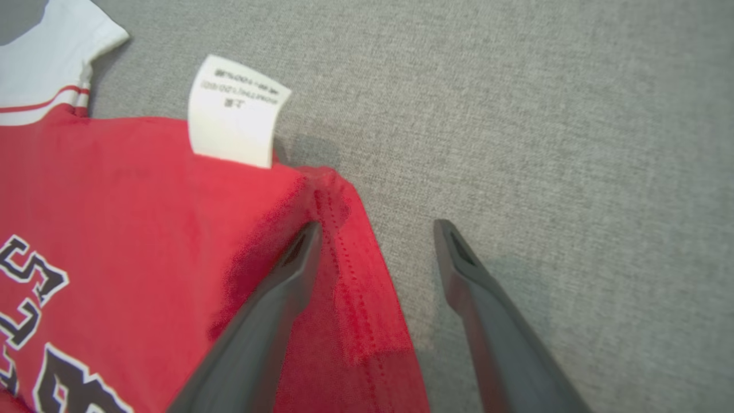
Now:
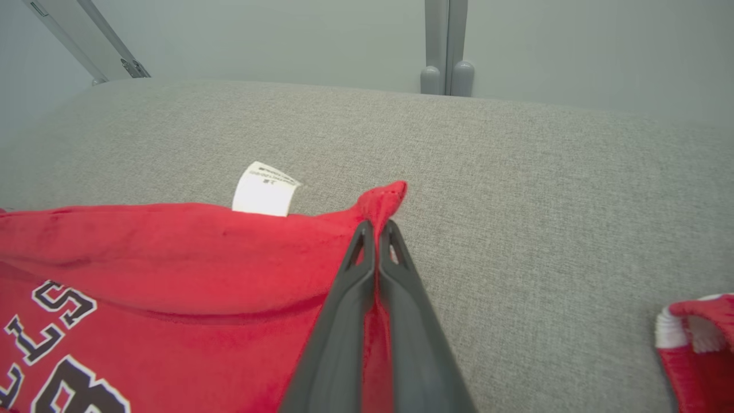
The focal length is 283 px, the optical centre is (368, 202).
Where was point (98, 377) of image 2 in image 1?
[91, 371]
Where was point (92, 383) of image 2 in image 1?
[86, 378]
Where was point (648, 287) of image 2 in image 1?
out of view
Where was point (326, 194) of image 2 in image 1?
[356, 91]
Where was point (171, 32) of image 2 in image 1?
out of view
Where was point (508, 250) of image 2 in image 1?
[687, 189]
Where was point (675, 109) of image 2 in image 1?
out of view
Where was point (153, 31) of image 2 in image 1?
out of view
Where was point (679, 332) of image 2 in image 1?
out of view
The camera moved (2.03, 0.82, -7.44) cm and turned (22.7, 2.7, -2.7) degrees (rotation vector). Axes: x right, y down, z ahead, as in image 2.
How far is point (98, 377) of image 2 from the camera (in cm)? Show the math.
In image 1: (91, 371)
Lens distortion: too large to triangulate
Depth ≈ 15.1 cm
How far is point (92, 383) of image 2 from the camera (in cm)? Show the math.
In image 1: (86, 378)
Lens distortion: too large to triangulate
Depth ≈ 14.9 cm
